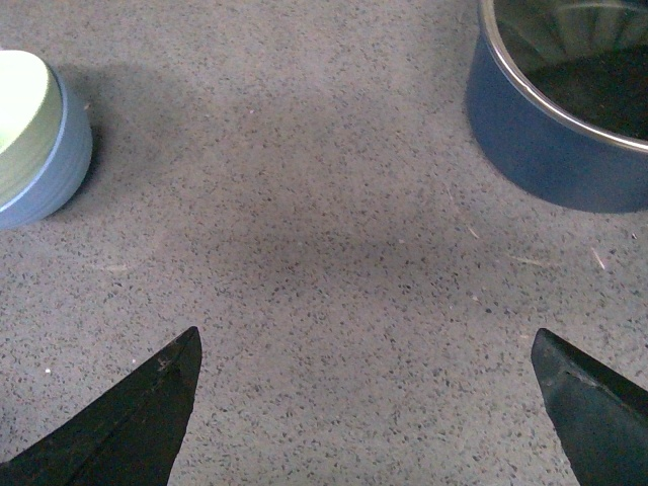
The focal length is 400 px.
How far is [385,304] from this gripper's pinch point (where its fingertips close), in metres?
0.15

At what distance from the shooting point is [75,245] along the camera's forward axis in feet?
1.00

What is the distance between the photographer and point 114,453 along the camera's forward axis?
0.07 m

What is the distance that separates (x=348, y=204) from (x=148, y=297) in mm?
155

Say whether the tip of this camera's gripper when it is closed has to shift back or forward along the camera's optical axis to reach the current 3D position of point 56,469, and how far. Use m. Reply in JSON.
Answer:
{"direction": "back", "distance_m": 0.042}

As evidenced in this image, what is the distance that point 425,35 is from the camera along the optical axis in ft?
0.98

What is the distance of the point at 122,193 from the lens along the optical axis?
31.0 cm

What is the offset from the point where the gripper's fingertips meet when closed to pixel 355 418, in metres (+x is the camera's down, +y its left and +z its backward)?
(0.078, -0.011, -0.137)

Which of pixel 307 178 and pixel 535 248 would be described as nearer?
pixel 535 248

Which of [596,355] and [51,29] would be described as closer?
[596,355]

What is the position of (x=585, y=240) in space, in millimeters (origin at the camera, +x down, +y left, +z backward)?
(-5, -158, -241)

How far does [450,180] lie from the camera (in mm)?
267

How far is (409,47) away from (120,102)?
238mm

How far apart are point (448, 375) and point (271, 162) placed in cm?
18.6

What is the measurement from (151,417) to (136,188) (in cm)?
26.9

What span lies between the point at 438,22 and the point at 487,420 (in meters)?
0.28

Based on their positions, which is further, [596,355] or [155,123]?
[155,123]

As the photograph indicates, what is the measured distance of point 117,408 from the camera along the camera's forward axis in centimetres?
7.1

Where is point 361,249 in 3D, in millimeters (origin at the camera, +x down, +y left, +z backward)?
(1, -24, -265)

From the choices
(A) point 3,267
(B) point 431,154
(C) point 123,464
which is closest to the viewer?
(C) point 123,464

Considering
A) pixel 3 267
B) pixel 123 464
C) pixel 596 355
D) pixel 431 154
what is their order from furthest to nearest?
pixel 3 267
pixel 431 154
pixel 596 355
pixel 123 464

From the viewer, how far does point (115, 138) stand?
12.80 inches

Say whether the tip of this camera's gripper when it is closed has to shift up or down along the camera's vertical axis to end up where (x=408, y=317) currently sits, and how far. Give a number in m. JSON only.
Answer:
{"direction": "down", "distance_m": 0.020}

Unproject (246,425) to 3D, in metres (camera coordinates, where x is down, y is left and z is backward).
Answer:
(0.110, 0.048, -0.247)

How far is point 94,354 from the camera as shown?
278 mm

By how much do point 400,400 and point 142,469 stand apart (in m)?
0.18

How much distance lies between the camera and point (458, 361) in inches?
9.28
